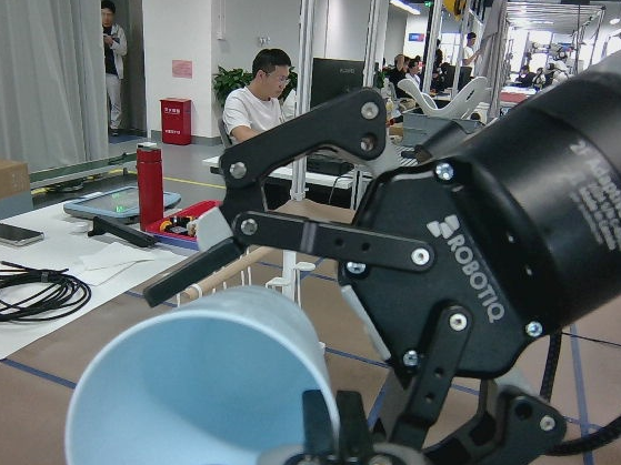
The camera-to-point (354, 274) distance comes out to 18 centimeters.
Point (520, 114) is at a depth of 17 centimeters.
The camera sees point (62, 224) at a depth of 138 centimeters.
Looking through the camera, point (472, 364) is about 18 centimeters away.
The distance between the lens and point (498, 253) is 17 centimeters.
